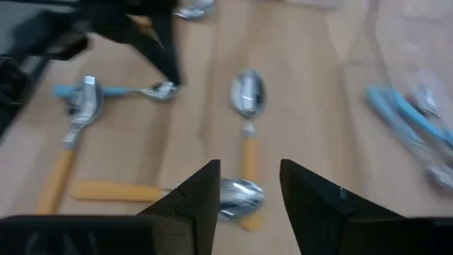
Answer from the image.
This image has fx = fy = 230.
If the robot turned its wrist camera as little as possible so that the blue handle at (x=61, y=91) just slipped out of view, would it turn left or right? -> right
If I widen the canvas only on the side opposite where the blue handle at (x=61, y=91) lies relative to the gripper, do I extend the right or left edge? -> right
